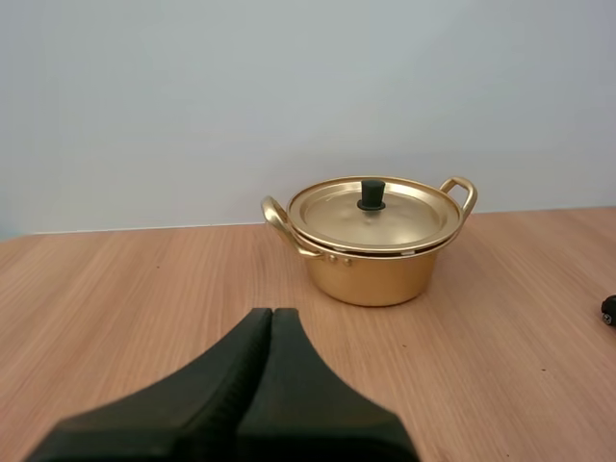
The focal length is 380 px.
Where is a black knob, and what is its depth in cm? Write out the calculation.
Location: (372, 195)
Edges: (371, 179), (371, 211)
Apparent size = 211 - 179 = 32 px
Actual size ≈ 3.1 cm
Depth = focal length * actual size / apparent size = 380 * 3.1 / 32 = 36.8 cm
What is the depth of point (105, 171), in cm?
45.5
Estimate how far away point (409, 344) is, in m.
0.310
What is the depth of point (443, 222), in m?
0.345
